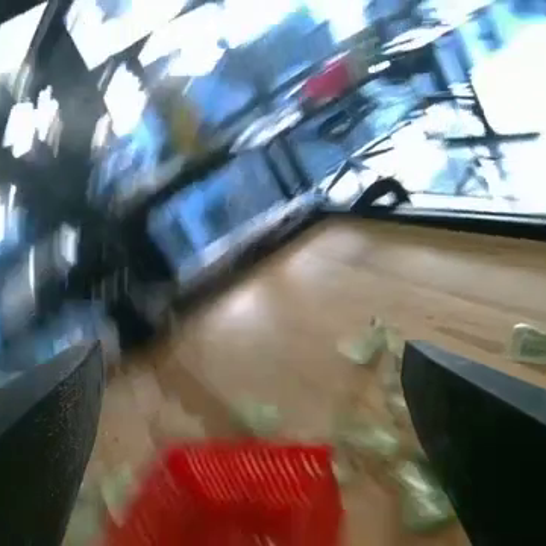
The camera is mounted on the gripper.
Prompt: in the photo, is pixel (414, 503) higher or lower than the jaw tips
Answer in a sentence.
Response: In the photo, pixel (414, 503) appears lower than the jaw tips.

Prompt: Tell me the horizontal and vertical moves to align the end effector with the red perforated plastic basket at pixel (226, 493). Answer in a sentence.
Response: For the TCP to aim directly at the red perforated plastic basket at pixel (226, 493), the required in-plane correction is 0.1 centimetres left and 22.9 centimetres down.

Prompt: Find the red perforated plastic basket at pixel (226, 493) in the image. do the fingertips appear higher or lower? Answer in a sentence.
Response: The fingertips are higher in the image.

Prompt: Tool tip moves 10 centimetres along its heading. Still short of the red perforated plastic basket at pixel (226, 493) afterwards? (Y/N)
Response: Y

